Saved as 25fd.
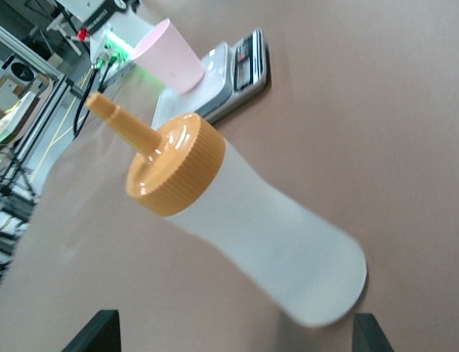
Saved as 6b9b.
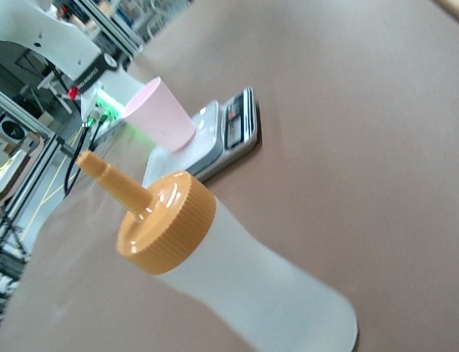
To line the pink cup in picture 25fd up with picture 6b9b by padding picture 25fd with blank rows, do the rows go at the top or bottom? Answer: Top
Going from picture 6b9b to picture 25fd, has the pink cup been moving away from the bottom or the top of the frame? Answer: The bottom
